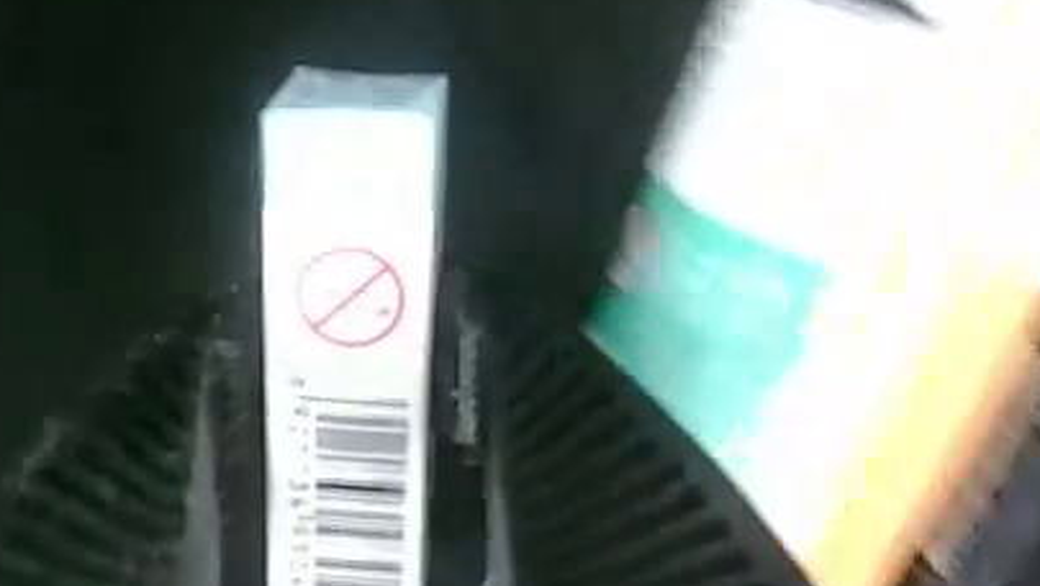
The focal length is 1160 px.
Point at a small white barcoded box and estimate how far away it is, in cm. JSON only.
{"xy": [347, 142], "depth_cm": 10.7}
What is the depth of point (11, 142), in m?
0.12
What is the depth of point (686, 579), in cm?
8.9
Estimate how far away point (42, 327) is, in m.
0.13
